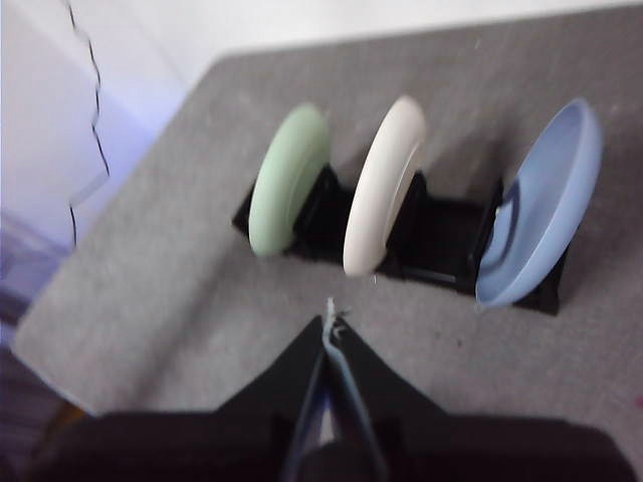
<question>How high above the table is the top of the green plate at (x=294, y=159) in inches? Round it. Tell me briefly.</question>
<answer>Its top is 7 inches up.</answer>
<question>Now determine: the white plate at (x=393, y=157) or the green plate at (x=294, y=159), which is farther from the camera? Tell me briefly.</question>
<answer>The green plate.</answer>
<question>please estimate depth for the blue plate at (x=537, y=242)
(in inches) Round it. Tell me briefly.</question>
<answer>It's 13 inches away.</answer>
